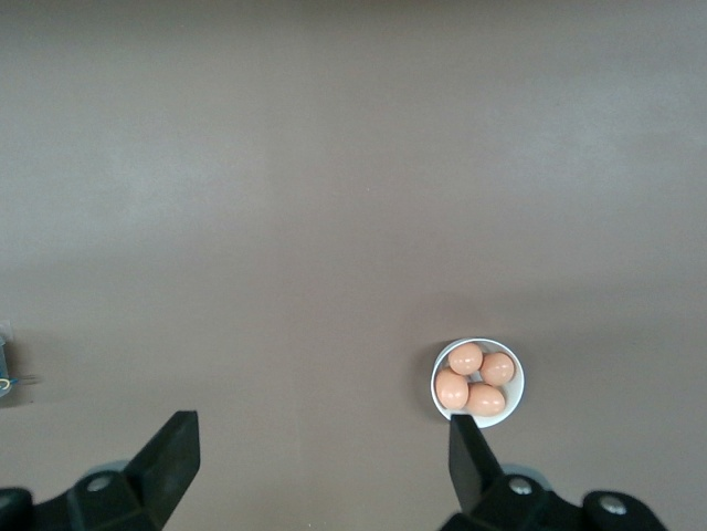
Question: Would the gripper have to move left or right to meet the bowl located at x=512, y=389?
Answer: Right, as far as I can tell.

Question: Fingertips to the orange-brown egg located at x=465, y=358, what's the distance? (in millimeters)
Answer: 395 mm, roughly.

Question: How far in the gripper's pointing direction does the bowl lie beyond the fingertips? (in millimeters)
Answer: Roughly 359 mm.

